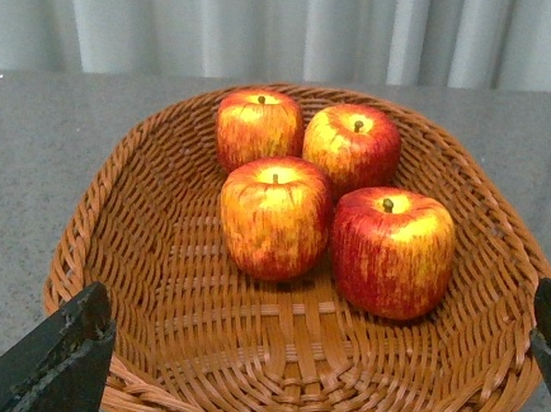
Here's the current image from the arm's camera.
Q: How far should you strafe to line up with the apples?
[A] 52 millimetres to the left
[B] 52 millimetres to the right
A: [B] 52 millimetres to the right
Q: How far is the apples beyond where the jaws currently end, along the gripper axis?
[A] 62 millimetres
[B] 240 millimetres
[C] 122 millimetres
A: [C] 122 millimetres
